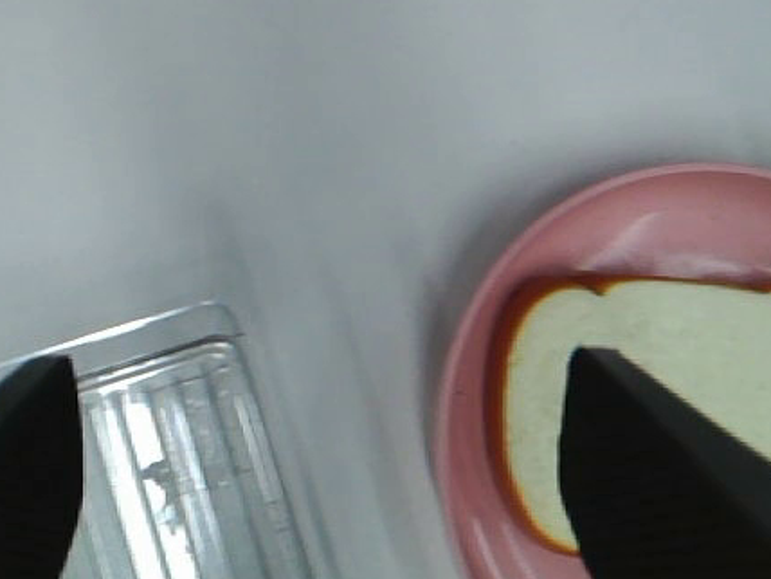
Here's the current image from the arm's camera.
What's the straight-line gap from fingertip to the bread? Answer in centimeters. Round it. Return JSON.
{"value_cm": 24}
